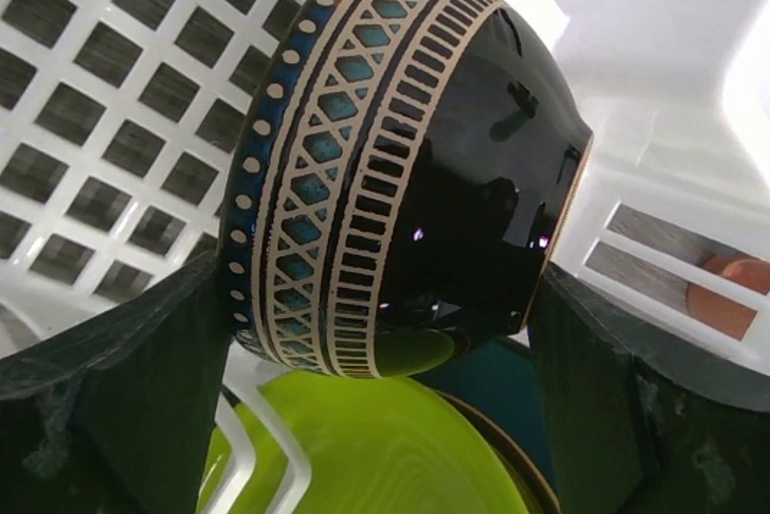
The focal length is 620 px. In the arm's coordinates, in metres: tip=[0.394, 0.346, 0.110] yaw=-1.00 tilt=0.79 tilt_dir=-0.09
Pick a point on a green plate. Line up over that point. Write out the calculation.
Green plate: at (410, 477)
Where the gripper would land: (378, 267)
Gap right in the image: about 0.025 m
Gap up in the image: about -0.087 m
Image right, in the arm's axes = (cos(yaw), sin(yaw)) = (cos(-1.00), sin(-1.00)) = (0.540, -0.841)
Image up, in the arm's axes = (-sin(yaw), cos(yaw)) = (0.841, 0.540)
Move = gap right * image right + gap up * image up = 0.025 * (0.540, -0.841) + (-0.087) * (0.841, 0.540) = (-0.060, -0.068) m
New position = tip + move = (0.394, 0.346) + (-0.060, -0.068) = (0.334, 0.278) m
Length of the move = sqrt((-0.060)^2 + (-0.068)^2) = 0.091 m
Lined up to begin with (within 0.02 m)? 0.091 >= 0.02, so no
